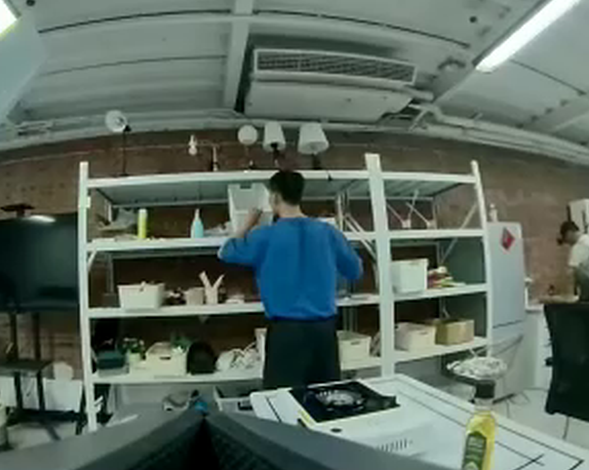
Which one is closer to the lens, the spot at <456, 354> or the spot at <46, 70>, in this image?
Of the spot at <456, 354> and the spot at <46, 70>, the one in front from the camera's view is the spot at <46, 70>.
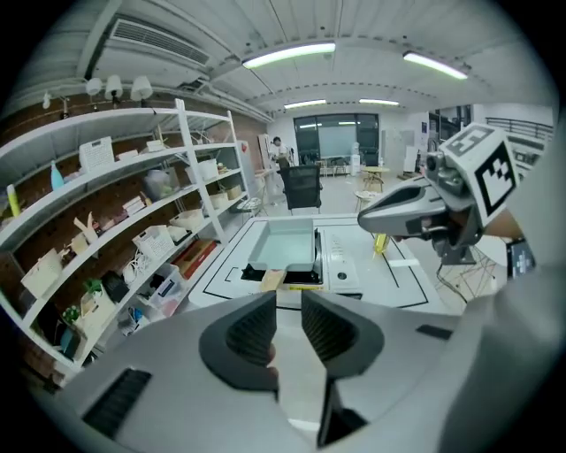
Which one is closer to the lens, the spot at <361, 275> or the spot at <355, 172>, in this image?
Of the spot at <361, 275> and the spot at <355, 172>, the one in front from the camera's view is the spot at <361, 275>.
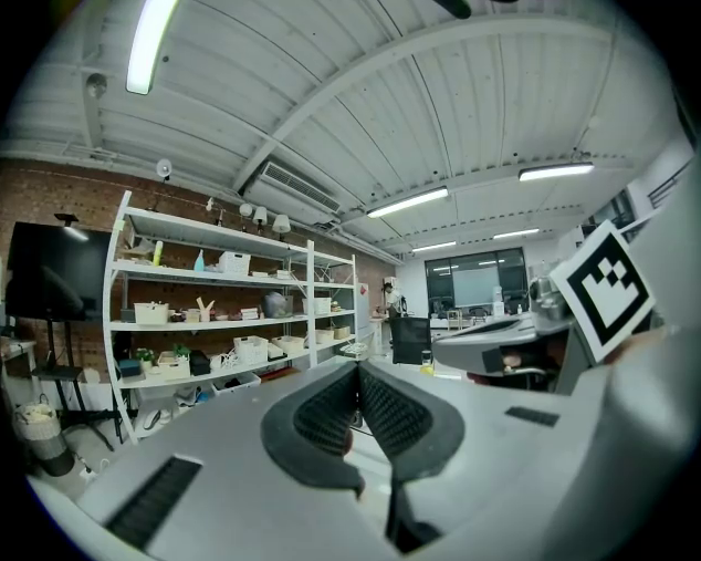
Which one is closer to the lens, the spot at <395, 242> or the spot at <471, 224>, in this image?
Of the spot at <395, 242> and the spot at <471, 224>, the one in front from the camera's view is the spot at <471, 224>.
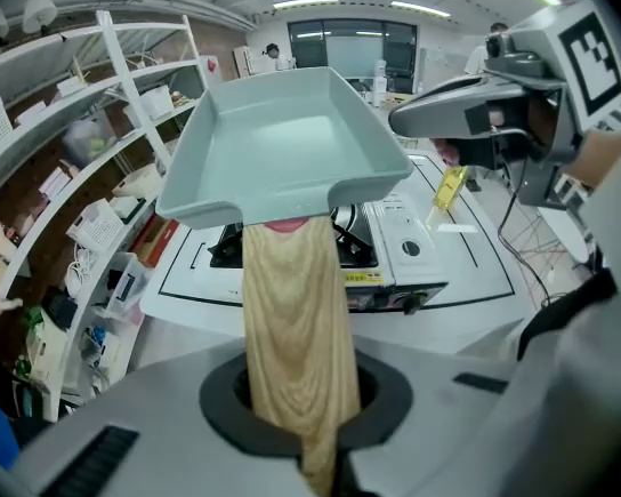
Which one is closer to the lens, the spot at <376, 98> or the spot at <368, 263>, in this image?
Of the spot at <376, 98> and the spot at <368, 263>, the one in front from the camera's view is the spot at <368, 263>.
